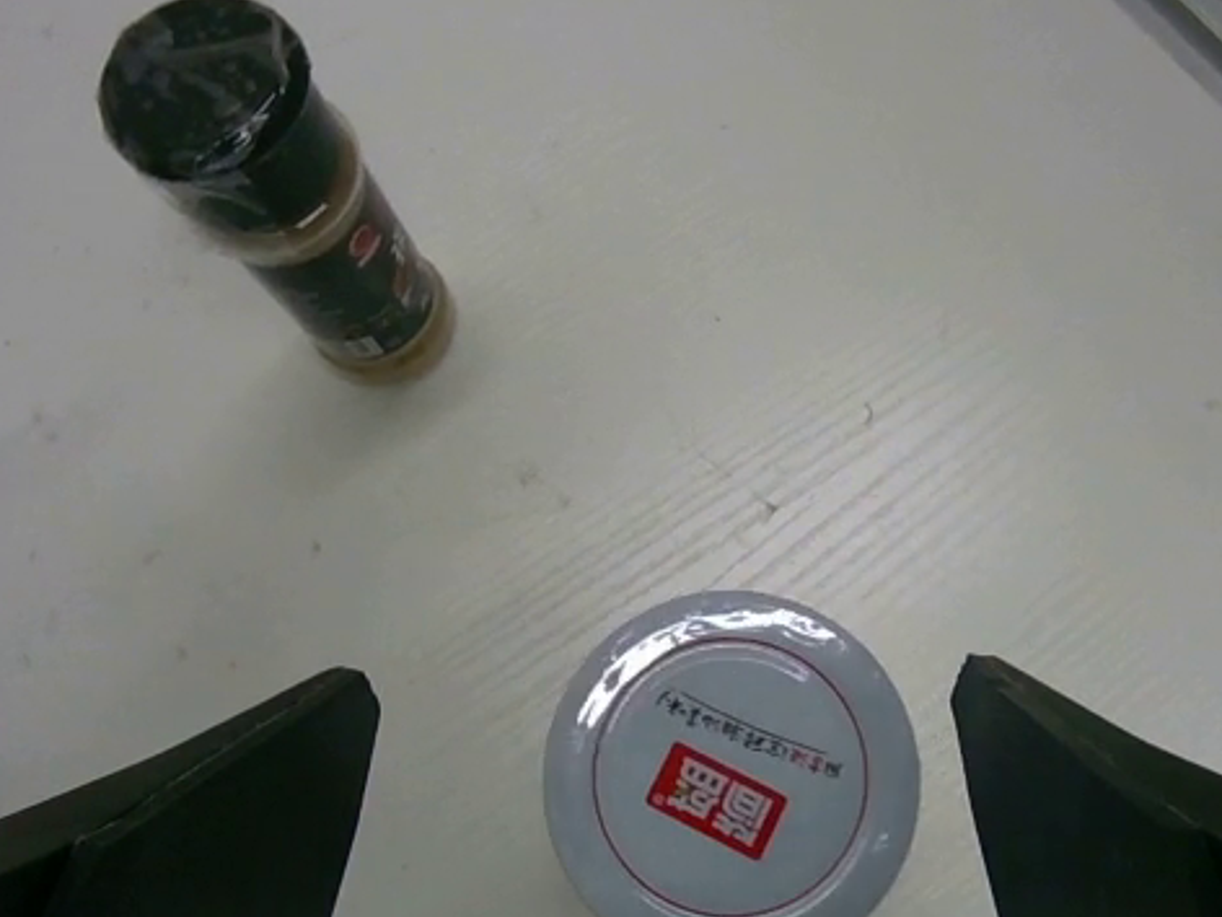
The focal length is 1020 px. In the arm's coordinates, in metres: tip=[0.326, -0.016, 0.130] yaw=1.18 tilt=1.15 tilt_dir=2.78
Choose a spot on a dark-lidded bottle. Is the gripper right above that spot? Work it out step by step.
Dark-lidded bottle: at (280, 185)
Spot straight below the gripper: (680, 709)
Gap right in the image ≈ -0.078 m
Gap up in the image ≈ 0.104 m
Image right, in the arm's axes = (cos(yaw), sin(yaw)) = (cos(1.18), sin(1.18)) = (0.381, 0.925)
Image up, in the arm's axes = (-sin(yaw), cos(yaw)) = (-0.925, 0.381)
Move = gap right · image right + gap up · image up = -0.078 · (0.381, 0.925) + 0.104 · (-0.925, 0.381) = (-0.126, -0.033) m
New position = tip + move = (0.326, -0.016) + (-0.126, -0.033) = (0.200, -0.049) m
Length of the move = √((-0.126)² + (-0.033)²) = 0.130 m
Lined up (within 0.02 m)? 0.130 ≥ 0.02, so no
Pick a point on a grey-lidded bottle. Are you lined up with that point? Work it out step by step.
Grey-lidded bottle: at (731, 783)
Spot straight below the gripper: (680, 709)
Gap right in the image ≈ 0.008 m
Gap up in the image ≈ -0.013 m
Image right, in the arm's axes = (cos(yaw), sin(yaw)) = (cos(1.18), sin(1.18)) = (0.381, 0.925)
Image up, in the arm's axes = (-sin(yaw), cos(yaw)) = (-0.925, 0.381)
Move = gap right · image right + gap up · image up = 0.008 · (0.381, 0.925) + (-0.013) · (-0.925, 0.381) = (0.015, 0.002) m
New position = tip + move = (0.326, -0.016) + (0.015, 0.002) = (0.341, -0.014) m
Length of the move = √(0.015² + 0.002²) = 0.015 m
Lined up (within 0.02 m)? 0.015 < 0.02, so yes
